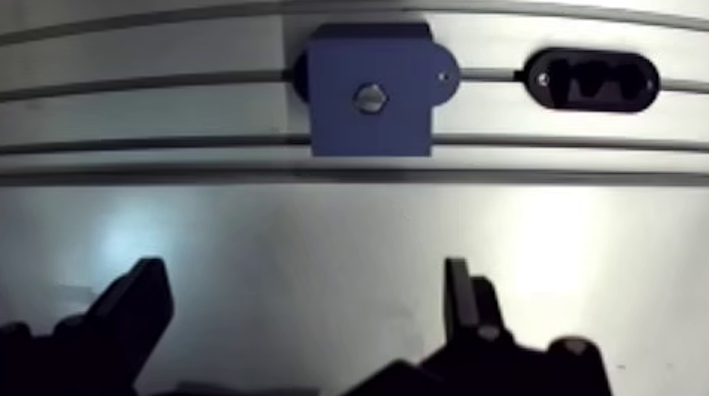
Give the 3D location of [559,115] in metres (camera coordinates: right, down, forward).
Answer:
(0.151, -0.062, 0.401)

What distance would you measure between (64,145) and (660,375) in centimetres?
59.7

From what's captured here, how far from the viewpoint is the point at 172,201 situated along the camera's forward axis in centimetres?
44.7

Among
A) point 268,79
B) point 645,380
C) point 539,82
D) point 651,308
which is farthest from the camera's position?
point 645,380

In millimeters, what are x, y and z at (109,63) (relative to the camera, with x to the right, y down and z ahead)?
(-194, -106, 412)

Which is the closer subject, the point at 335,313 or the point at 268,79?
the point at 268,79

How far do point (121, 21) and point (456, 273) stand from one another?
36.3 cm

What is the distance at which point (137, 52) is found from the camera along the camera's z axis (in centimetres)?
40.7

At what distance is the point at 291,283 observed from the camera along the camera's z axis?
0.470 meters

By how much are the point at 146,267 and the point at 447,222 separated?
306 millimetres

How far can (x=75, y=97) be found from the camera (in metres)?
0.427

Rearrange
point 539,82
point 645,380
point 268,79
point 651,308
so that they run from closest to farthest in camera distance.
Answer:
point 539,82
point 268,79
point 651,308
point 645,380

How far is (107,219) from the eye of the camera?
0.460m

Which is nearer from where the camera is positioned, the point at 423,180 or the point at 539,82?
the point at 539,82

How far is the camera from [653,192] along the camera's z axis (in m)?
0.408

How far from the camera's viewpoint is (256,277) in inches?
18.55

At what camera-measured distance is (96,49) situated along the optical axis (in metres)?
0.408

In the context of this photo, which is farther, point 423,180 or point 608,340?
point 608,340

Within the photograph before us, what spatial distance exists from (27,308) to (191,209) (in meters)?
0.246

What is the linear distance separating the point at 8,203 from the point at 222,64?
0.836 ft

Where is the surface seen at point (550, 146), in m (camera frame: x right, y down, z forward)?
(0.148, -0.039, 0.415)

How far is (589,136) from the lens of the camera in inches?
16.16

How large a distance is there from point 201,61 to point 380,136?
6.16 inches
